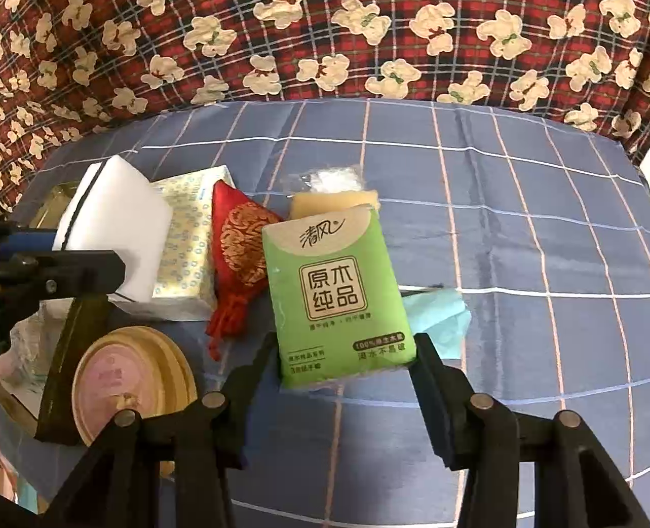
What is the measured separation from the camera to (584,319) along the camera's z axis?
0.667 ft

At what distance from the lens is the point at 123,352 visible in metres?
0.180

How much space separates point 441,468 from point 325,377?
0.472 ft

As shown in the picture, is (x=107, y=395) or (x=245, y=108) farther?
(x=245, y=108)

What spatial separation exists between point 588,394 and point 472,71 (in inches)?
15.99

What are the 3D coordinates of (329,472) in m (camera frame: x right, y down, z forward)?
(0.001, 0.141, 0.177)

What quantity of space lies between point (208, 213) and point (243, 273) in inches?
2.33

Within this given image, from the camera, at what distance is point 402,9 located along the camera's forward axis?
0.275 metres

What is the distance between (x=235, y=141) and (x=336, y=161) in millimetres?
142

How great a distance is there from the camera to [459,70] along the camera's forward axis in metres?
0.334

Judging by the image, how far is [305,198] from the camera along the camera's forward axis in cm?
22.4

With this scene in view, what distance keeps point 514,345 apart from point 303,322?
0.188 meters

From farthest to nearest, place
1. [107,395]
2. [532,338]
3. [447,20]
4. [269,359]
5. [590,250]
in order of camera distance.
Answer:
1. [447,20]
2. [590,250]
3. [532,338]
4. [107,395]
5. [269,359]

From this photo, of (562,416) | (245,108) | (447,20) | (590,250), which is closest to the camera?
(562,416)

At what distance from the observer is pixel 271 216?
0.248 metres

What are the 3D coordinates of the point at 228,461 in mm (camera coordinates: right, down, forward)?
(-26, 50, 65)

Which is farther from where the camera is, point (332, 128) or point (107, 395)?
point (332, 128)

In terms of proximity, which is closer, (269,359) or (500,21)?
(269,359)

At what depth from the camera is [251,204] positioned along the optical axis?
23.5cm

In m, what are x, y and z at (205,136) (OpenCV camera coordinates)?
(-0.167, -0.175, 0.383)

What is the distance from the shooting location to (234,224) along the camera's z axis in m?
0.220

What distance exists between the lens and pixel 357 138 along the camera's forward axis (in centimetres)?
34.7

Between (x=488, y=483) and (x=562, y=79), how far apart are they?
493 millimetres
